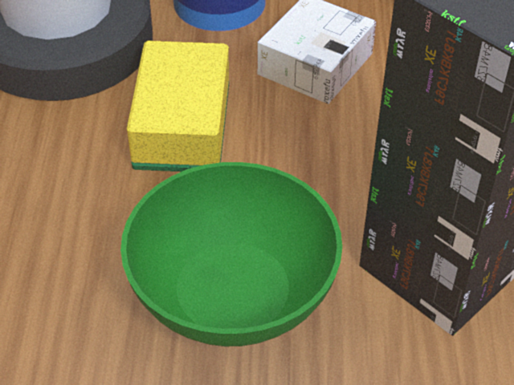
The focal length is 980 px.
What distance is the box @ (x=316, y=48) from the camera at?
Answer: Approx. 0.661 metres.
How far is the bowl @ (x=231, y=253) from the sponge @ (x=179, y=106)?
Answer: Approx. 0.102 metres.
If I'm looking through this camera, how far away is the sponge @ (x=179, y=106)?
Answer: Approx. 0.612 metres.
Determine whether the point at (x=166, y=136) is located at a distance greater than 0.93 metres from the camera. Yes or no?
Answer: No.
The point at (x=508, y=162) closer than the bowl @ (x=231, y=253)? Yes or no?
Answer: Yes.
